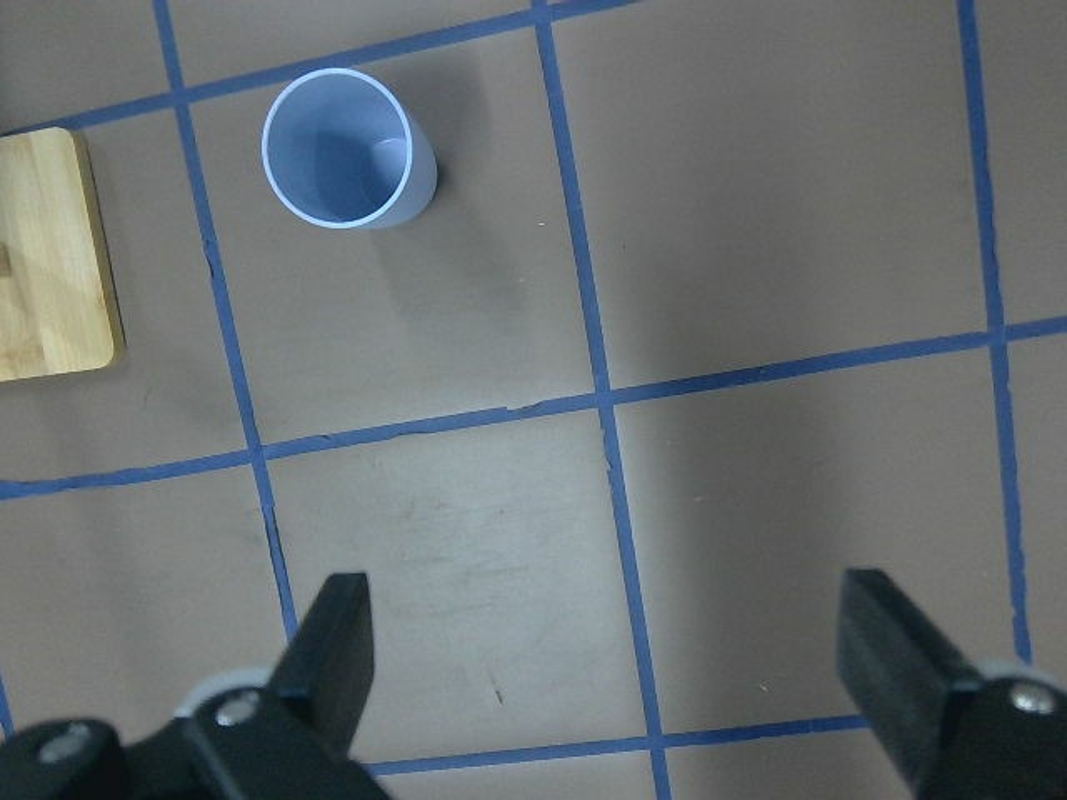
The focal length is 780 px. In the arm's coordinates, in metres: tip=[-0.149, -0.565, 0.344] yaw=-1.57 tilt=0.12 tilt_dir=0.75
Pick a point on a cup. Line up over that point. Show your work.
Cup: at (350, 162)
Where the gripper would land: (622, 394)
Error right in the image ≈ -0.167 m
Error up in the image ≈ 0.147 m
Image right, in the arm's axes = (cos(yaw), sin(yaw)) = (cos(-1.57), sin(-1.57)) = (0.001, -1.000)
Image up, in the arm's axes = (-sin(yaw), cos(yaw)) = (1.000, 0.001)
Move = error right × image right + error up × image up = -0.167 × (0.001, -1.000) + 0.147 × (1.000, 0.001) = (0.147, 0.167) m
New position = tip + move = (-0.149, -0.565) + (0.147, 0.167) = (-0.002, -0.398) m
Distance to move = √(0.147² + 0.167²) = 0.222 m
Lined up before the move (within 0.02 m)? 0.222 ≥ 0.02, so no
